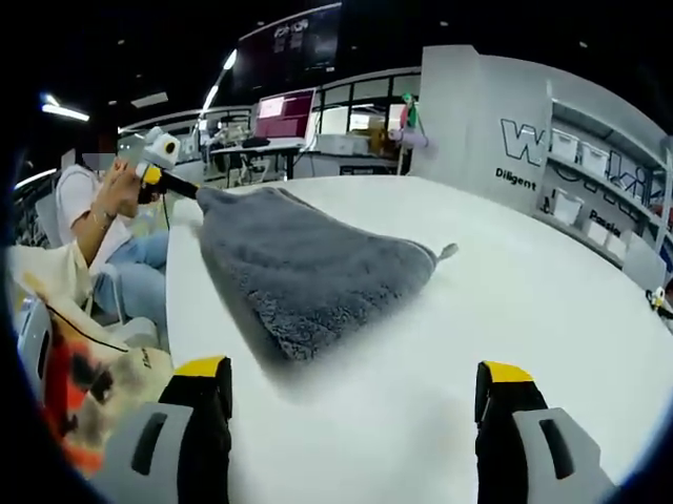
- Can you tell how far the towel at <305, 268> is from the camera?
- I'd say 180mm.
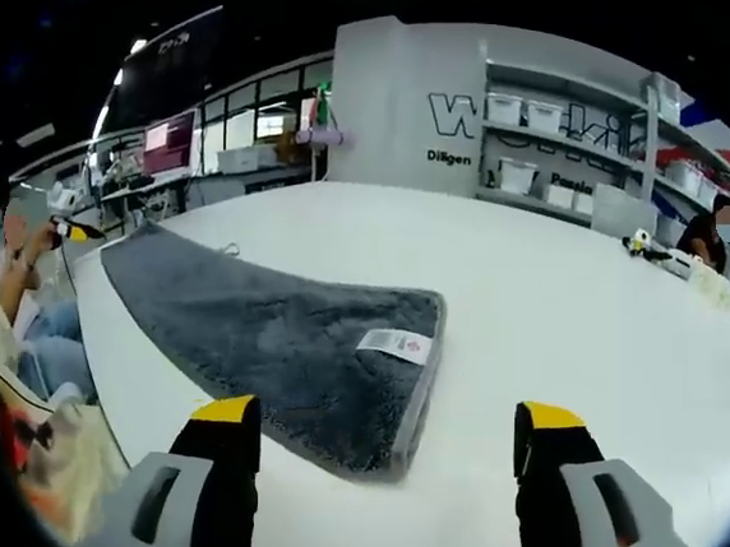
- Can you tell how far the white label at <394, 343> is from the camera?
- I'd say 191mm.
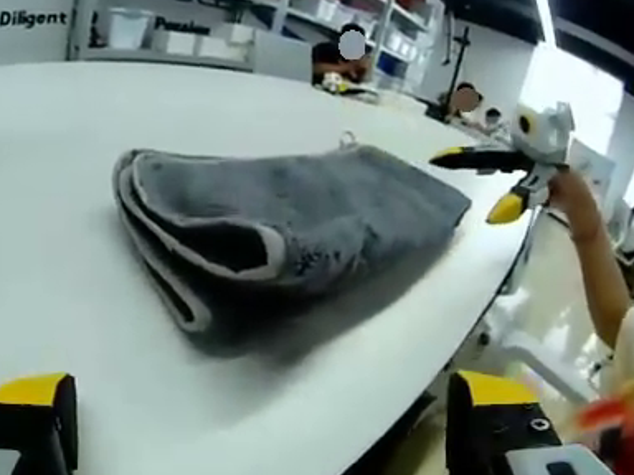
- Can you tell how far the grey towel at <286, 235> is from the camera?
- I'd say 133mm.
